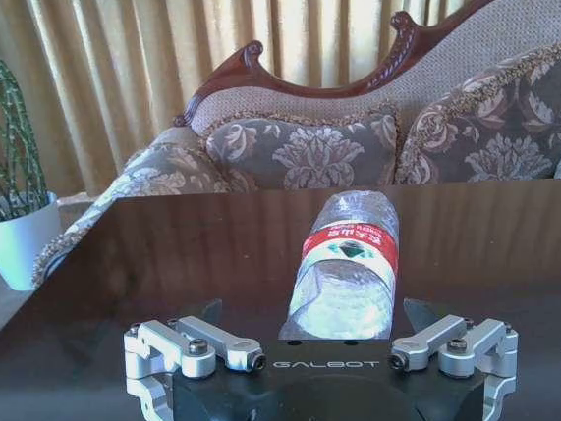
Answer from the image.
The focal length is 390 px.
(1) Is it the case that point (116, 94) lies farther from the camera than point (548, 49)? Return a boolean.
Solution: True
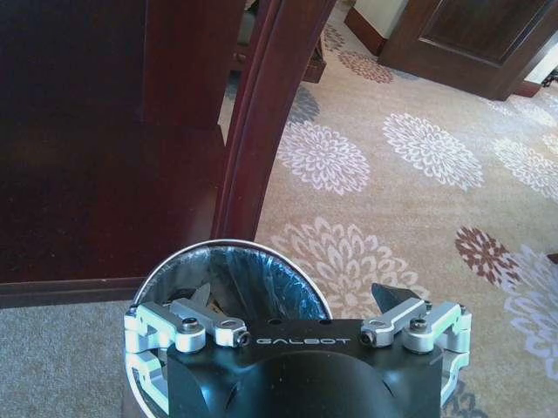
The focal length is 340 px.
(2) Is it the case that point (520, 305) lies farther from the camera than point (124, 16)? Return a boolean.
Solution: True
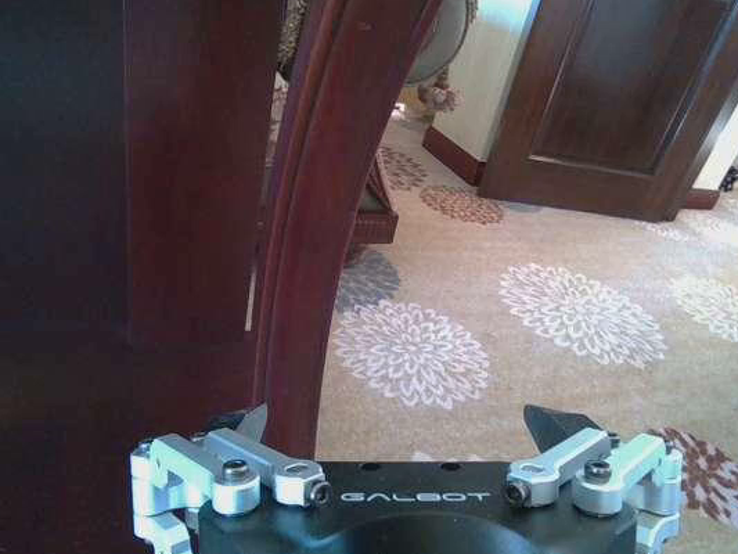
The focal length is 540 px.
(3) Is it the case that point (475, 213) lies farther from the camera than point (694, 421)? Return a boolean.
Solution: True
